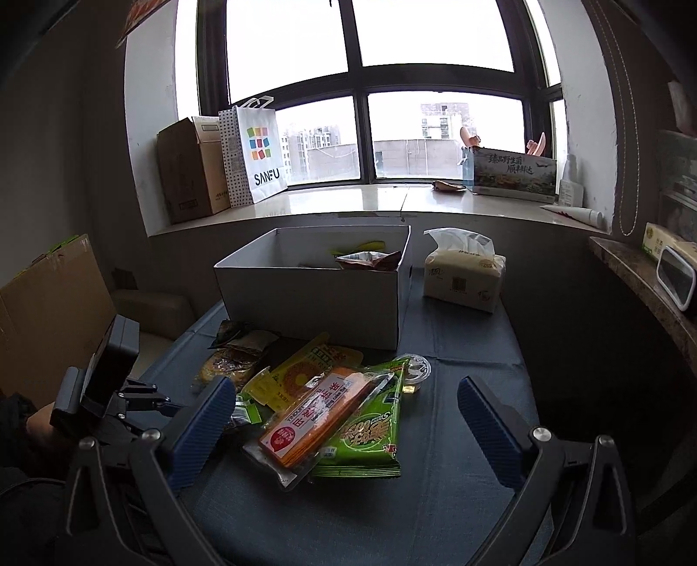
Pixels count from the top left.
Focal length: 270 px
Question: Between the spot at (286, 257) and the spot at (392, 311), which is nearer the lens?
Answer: The closer one is the spot at (392, 311).

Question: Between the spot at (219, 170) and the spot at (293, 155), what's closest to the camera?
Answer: The spot at (219, 170), by the look of it.

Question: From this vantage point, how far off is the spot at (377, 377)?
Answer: 26.4cm from the camera.

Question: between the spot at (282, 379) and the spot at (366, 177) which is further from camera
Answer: It would be the spot at (366, 177).

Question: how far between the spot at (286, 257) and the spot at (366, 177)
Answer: Around 66.7cm.

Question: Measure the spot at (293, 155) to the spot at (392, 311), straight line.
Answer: Looks like 107.2cm.

